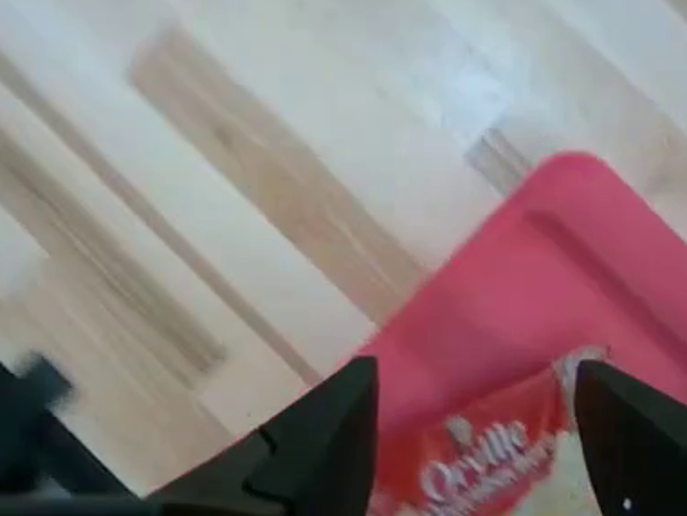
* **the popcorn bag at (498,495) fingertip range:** 6.6in
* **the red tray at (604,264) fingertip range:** 7.8in
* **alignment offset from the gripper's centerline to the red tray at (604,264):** 3.0in right, then 1.5in down
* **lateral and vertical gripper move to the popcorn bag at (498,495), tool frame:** 0.8in right, then 4.8in down
